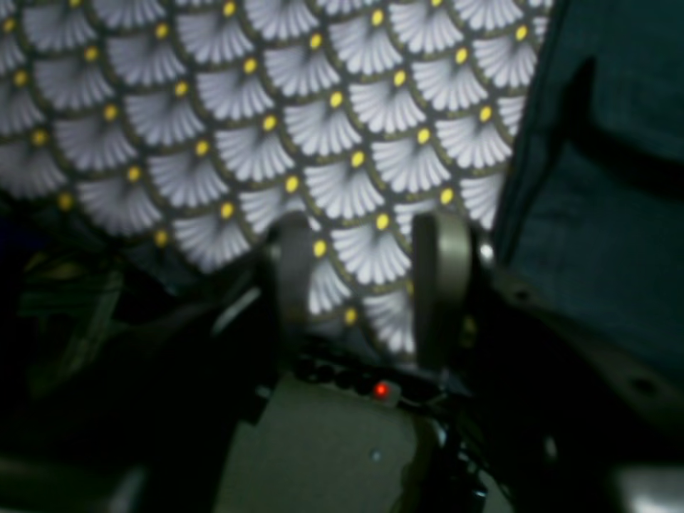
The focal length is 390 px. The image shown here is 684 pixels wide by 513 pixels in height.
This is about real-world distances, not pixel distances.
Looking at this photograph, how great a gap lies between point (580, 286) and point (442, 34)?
11.9 cm

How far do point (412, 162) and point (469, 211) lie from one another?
0.031 m

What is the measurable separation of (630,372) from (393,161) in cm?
11.6

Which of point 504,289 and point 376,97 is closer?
point 504,289

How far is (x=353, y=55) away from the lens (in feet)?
0.530

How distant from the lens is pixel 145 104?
0.526 ft

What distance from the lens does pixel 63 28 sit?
0.166m

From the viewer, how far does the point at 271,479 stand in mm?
986

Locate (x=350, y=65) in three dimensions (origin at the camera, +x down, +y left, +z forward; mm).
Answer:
(-79, -4, 161)

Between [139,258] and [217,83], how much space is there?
77 millimetres

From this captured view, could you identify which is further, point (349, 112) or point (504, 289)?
point (349, 112)

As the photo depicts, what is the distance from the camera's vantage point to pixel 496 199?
15.4 cm

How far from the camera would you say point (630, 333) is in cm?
14.3

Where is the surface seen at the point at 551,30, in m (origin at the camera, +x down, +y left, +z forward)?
(-0.097, -0.090, 0.162)

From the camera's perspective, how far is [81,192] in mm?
155

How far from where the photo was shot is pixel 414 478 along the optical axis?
97.0 cm

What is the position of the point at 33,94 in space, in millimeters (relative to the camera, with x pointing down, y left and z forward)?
(-65, 124, 162)

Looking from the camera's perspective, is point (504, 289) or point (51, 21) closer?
point (504, 289)

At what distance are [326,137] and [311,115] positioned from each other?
11 millimetres

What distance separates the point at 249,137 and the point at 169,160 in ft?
0.107

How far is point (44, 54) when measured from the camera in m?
0.165
